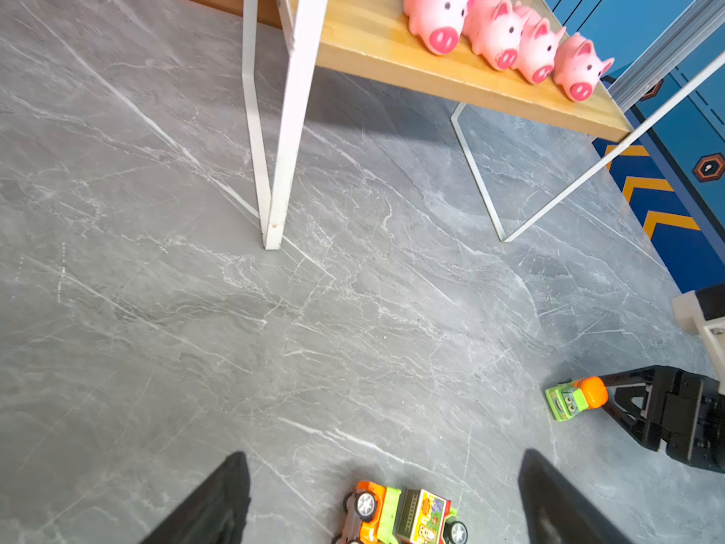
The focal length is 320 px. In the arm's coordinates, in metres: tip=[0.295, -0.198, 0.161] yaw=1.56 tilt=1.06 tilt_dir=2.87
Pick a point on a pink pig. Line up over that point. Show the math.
Pink pig: pixel (579, 67)
Where the gripper would land: (291, 480)
Error right in the image ~ 0.132 m
Error up in the image ~ 0.237 m
Image right, in the arm's axes = (cos(yaw), sin(yaw)) = (cos(1.56), sin(1.56)) = (0.011, 1.000)
Image up, in the arm's axes = (-sin(yaw), cos(yaw)) = (-1.000, 0.011)
Move = error right * image right + error up * image up = 0.132 * (0.011, 1.000) + 0.237 * (-1.000, 0.011) = (-0.236, 0.135) m
Goal = tip + move = (0.295, -0.198) + (-0.236, 0.135) = (0.059, -0.063) m
Distance to move = sqrt((-0.236)**2 + 0.135**2) = 0.272 m
Lined up to begin with (within 0.02 m)? 0.272 >= 0.02, so no
